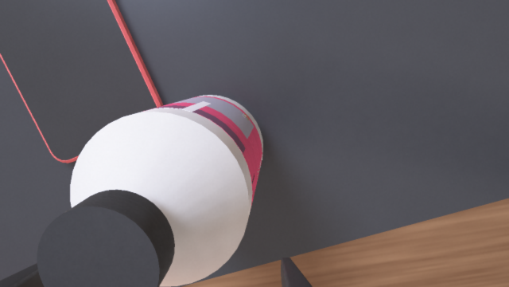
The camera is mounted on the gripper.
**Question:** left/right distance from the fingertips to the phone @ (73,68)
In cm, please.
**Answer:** 8.3 centimetres to the left.

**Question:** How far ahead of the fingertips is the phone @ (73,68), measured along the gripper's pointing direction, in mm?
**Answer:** 117 millimetres.

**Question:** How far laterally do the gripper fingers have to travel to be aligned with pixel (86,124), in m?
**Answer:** 0.078 metres to the left.

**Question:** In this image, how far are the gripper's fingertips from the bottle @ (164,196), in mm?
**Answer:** 24 millimetres.

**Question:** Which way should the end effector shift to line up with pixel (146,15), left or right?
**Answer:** Left.

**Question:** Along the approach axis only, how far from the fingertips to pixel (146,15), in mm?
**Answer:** 121 millimetres.

